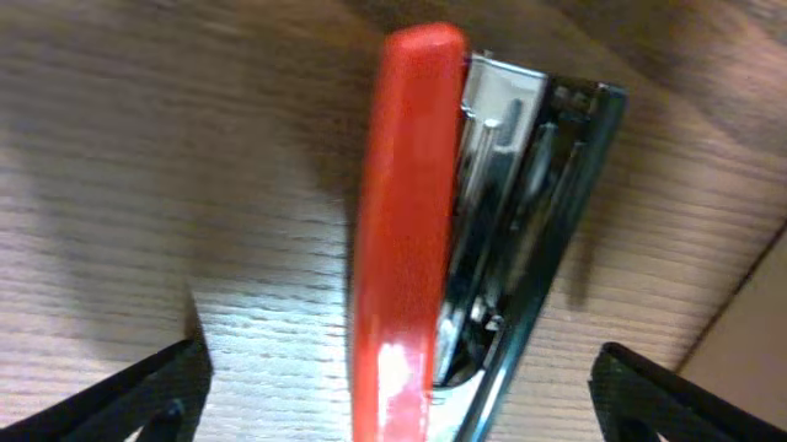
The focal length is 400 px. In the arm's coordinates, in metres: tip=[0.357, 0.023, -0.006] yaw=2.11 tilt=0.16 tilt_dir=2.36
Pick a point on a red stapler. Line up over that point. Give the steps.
Red stapler: at (423, 233)
Going straight down, the gripper lands at: (391, 362)
Gap right in the picture: about 0.003 m
Gap up in the picture: about 0.039 m
Picture right, in the arm's axes = (cos(yaw), sin(yaw)) = (cos(2.11), sin(2.11)) = (-0.513, 0.858)
Picture up, in the arm's axes = (-sin(yaw), cos(yaw)) = (-0.858, -0.513)
Move = gap right * picture right + gap up * picture up = 0.003 * (-0.513, 0.858) + 0.039 * (-0.858, -0.513) = (-0.035, -0.017) m
Target = tip + move = (0.357, 0.023) + (-0.035, -0.017) = (0.322, 0.006) m
Distance to move = sqrt((-0.035)^2 + (-0.017)^2) = 0.039 m
Lined up already (within 0.02 m)? 0.039 >= 0.02, so no
